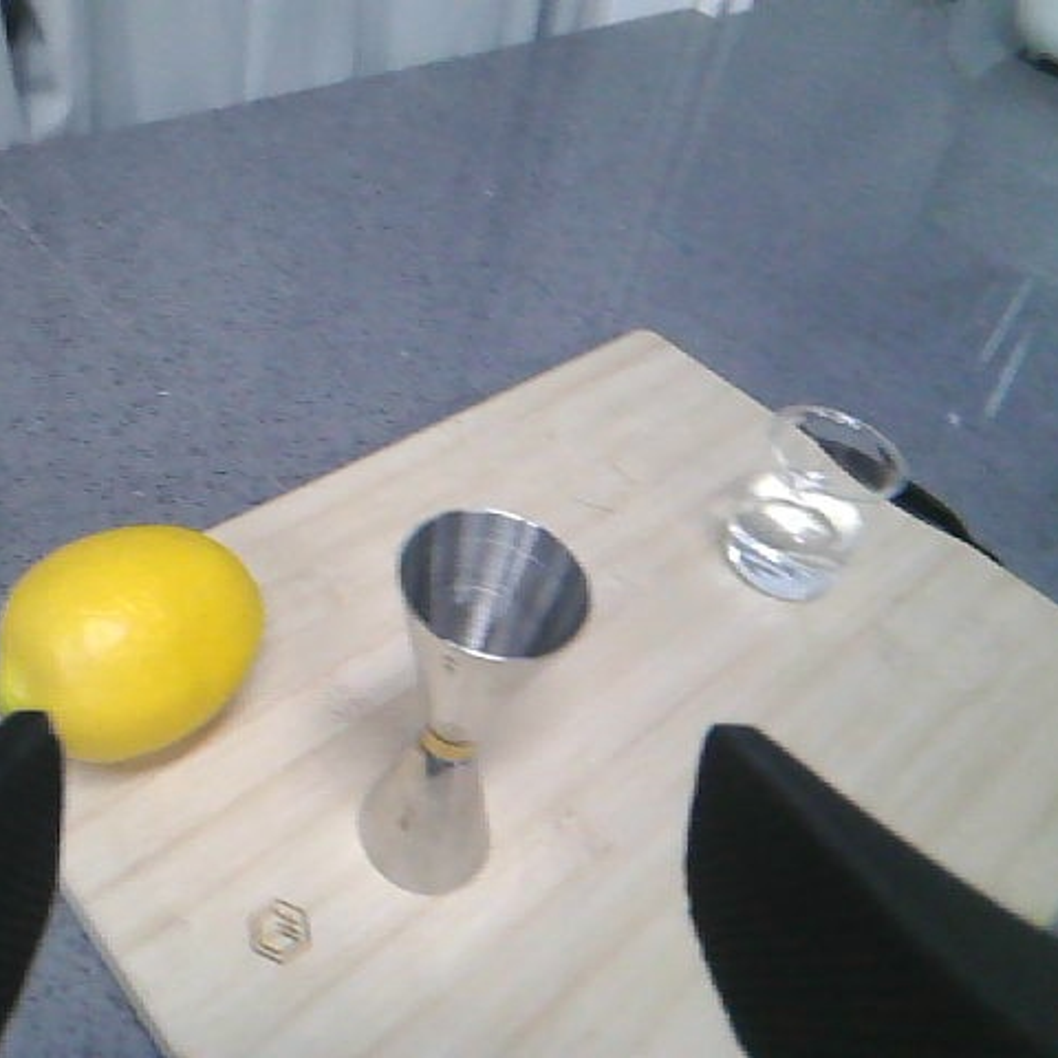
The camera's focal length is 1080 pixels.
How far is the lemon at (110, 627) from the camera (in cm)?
31.1
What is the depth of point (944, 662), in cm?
41.6
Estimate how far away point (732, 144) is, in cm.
77.7
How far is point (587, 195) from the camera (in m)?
0.693
